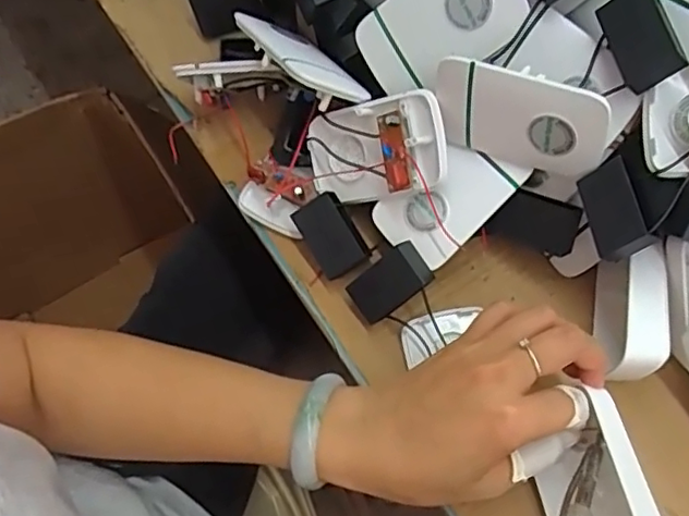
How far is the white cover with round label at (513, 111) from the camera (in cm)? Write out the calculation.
Edge pixels: (435, 93), (610, 141)
Actual size ≈ 9.9 cm
Apparent size = √((610 - 435)² + (141 - 93)²) = 181 px
Focal length ≈ 640 px
Distance = focal length × actual size / apparent size = 640 × 9.9 / 181 = 35.0 cm
